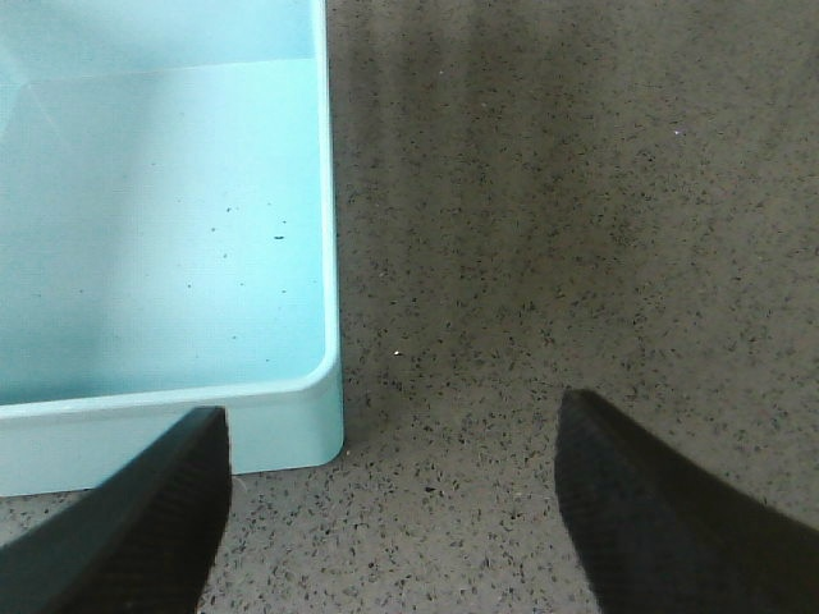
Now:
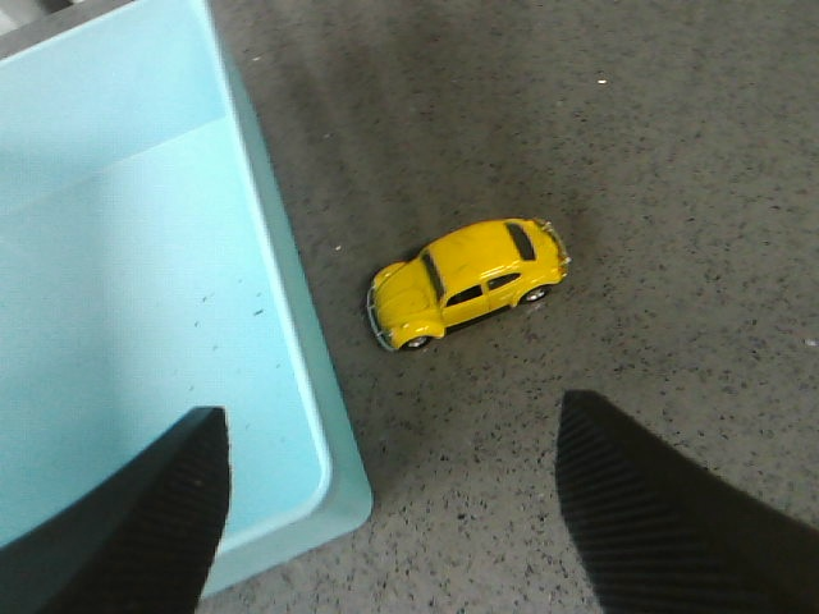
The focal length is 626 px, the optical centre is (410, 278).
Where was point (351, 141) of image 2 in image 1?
[417, 114]
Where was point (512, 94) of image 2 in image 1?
[586, 118]
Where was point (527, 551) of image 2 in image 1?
[489, 545]
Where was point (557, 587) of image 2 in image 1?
[510, 590]
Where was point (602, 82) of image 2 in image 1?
[675, 132]
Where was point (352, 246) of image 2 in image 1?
[390, 207]
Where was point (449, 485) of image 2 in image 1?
[426, 456]
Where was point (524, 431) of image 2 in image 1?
[517, 427]
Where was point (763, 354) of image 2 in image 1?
[781, 420]
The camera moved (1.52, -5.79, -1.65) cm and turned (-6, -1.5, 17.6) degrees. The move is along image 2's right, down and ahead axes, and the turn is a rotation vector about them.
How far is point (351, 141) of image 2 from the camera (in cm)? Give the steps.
In image 1: (417, 114)
Lens distortion: small
Corrected for the turn = (417, 114) rotated by (6, 1.5, -17.6) degrees = (372, 46)
Parallax in y = 46 - 141 = -95 px
Pixels from centre = 46 - 278 = -232 px
Depth = (focal length · move down - pixels from centre · move ahead) / parallax = (626 · (-5.79) - (-232) · (-1.65)) / (-95) = (-3624.54 - 382.8) / (-95) = -4007.34 / (-95) = 42.2 cm
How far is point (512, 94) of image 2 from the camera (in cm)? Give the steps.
In image 1: (586, 118)
Lens distortion: small
Corrected for the turn = (586, 118) rotated by (6, 1.5, -17.6) degrees = (541, -6)
Parallax in y = -6 - 94 = -100 px
Pixels from centre = -6 - 278 = -284 px
Depth = (focal length · move down - pixels from centre · move ahead) / parallax = (626 · (-5.79) - (-284) · (-1.65)) / (-100) = (-3624.54 - 468.6) / (-100) = -4093.14 / (-100) = 40.9 cm
